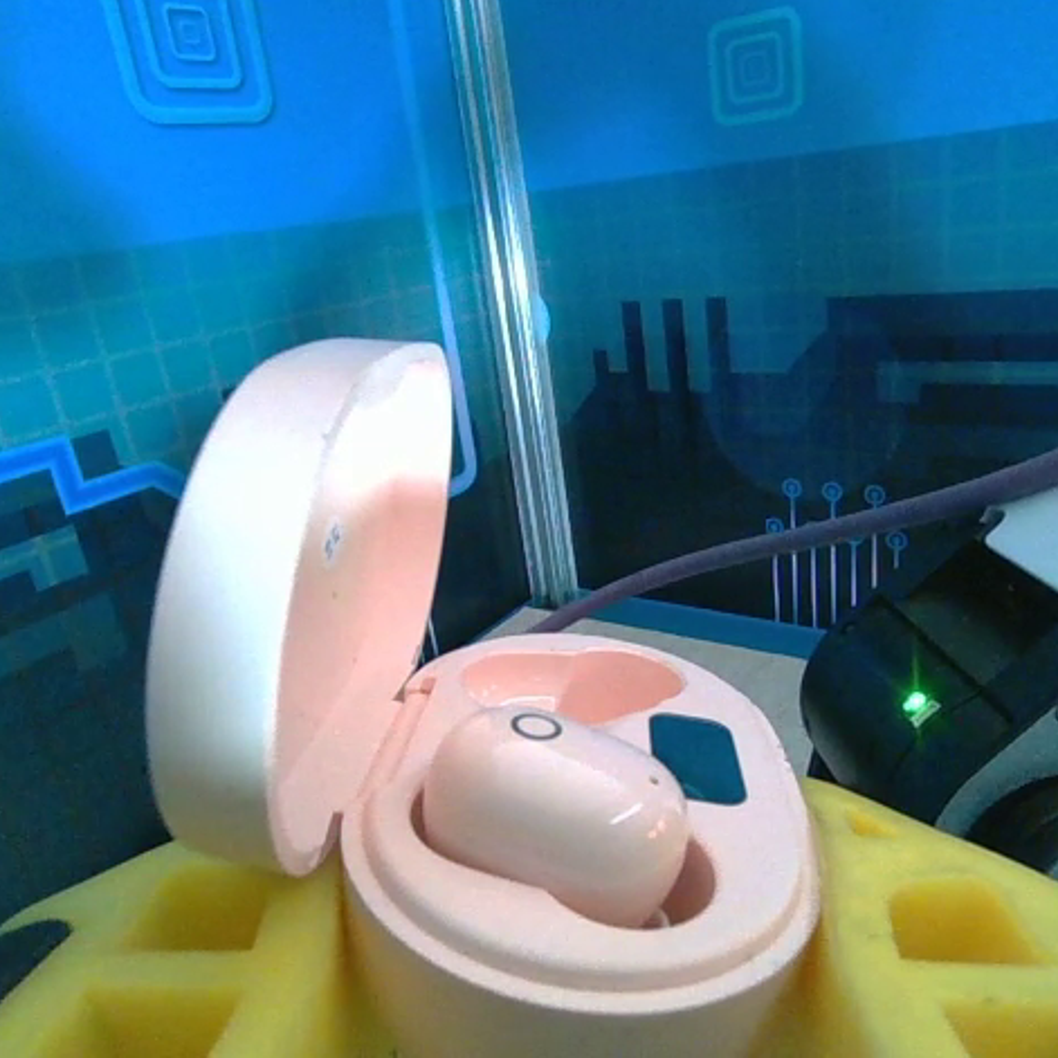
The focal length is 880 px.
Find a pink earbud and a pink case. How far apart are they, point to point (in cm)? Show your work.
Pink earbud: pixel (551, 814), depth ≈ 6.8 cm
Pink case: pixel (591, 980), depth ≈ 6.1 cm
Offset in the image plane ≈ 1.0 cm
Depth offset = 6.8 - 6.1 = 0.7 cm
Distance = √(offset in the image plane² + depth offset²) = √(1.0² + 0.7²) = 1.2 cm
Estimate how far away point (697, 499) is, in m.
0.840
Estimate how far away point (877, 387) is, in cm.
70.2
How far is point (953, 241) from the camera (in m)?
0.633
